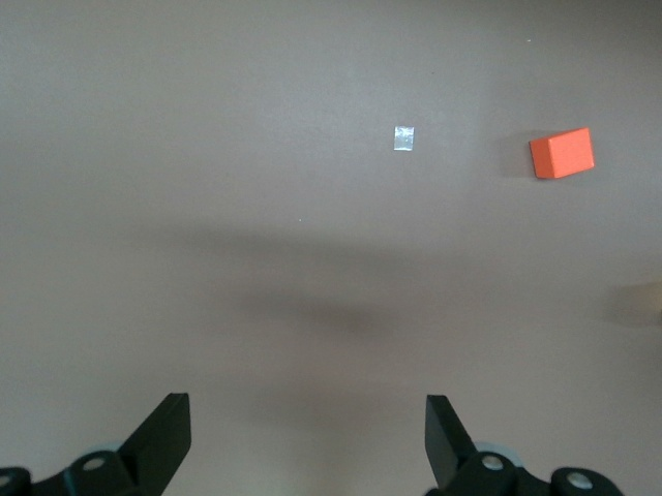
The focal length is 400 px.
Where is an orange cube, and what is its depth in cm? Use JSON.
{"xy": [562, 153], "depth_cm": 47.6}
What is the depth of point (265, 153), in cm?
52.2
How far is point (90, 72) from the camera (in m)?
0.50
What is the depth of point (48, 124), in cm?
51.4
